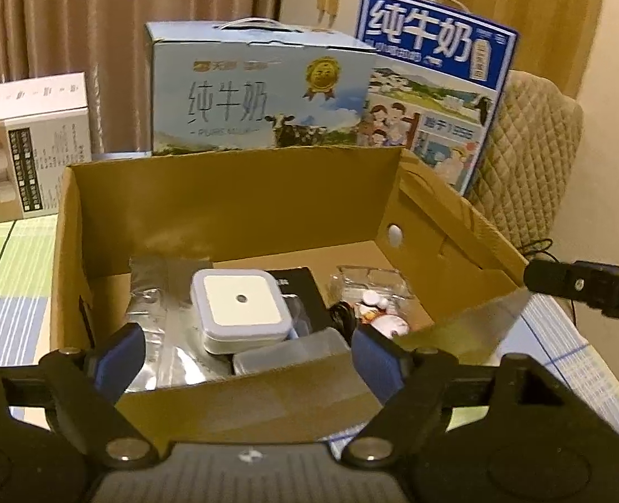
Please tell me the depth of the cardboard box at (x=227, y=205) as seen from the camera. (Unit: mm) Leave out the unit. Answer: 378
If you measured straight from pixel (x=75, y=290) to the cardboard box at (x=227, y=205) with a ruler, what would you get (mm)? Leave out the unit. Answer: 176
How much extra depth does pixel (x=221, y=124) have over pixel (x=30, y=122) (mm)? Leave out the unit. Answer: 113
